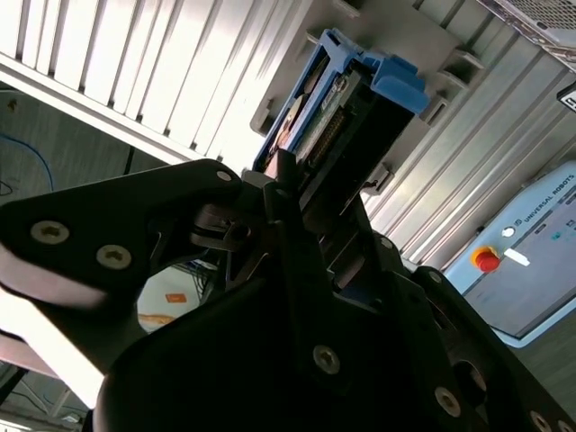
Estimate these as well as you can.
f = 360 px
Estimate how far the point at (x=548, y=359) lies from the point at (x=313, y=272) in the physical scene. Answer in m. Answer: ~2.493 m
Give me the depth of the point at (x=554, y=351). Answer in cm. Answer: 191.9 cm.
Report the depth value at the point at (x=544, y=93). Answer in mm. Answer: Looks like 436 mm.
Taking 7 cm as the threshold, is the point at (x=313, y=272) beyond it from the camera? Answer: yes
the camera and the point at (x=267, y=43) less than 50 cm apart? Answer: yes
